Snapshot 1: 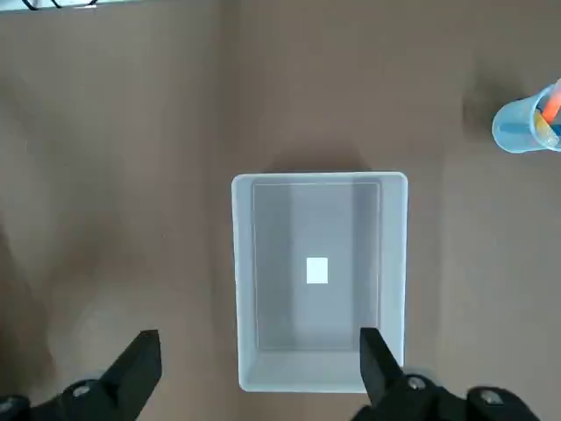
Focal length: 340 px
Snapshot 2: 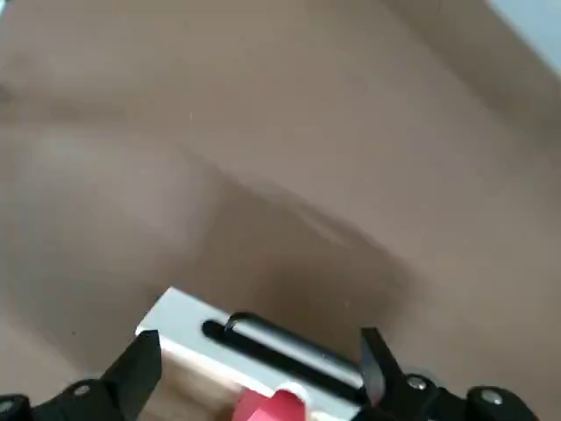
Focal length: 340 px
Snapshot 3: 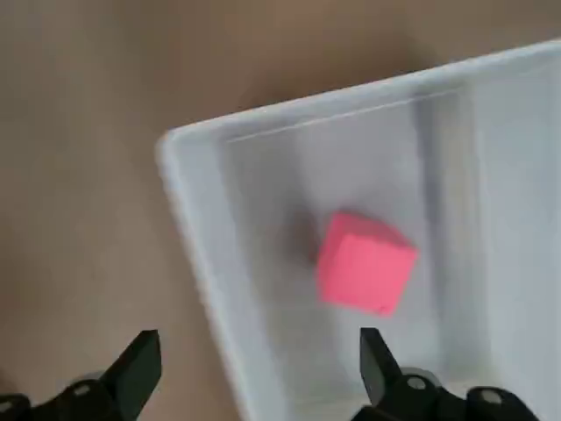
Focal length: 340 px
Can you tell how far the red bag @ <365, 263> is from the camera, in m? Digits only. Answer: 0.259
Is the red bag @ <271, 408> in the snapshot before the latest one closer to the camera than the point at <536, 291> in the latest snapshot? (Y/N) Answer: N
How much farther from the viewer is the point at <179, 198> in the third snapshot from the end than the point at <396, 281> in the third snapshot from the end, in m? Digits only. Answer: 0.079
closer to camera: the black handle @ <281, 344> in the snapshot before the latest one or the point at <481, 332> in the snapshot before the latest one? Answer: black handle @ <281, 344> in the snapshot before the latest one
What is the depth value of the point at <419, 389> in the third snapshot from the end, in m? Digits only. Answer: 0.092
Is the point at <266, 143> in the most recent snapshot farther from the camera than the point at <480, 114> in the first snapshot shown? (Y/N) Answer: N
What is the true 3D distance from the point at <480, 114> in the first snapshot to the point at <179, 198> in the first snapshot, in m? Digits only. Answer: 0.513
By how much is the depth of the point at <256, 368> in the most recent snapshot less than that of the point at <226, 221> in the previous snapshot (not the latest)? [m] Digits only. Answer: 0.198
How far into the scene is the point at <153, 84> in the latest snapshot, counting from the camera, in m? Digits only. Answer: 0.290
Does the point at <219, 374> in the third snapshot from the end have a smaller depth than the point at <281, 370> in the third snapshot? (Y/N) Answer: N
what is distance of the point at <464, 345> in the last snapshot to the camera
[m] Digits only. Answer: 0.353
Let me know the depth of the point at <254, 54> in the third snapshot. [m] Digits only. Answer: 0.282
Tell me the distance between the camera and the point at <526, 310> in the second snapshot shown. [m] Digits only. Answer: 0.471
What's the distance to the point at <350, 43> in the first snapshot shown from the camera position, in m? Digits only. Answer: 0.539
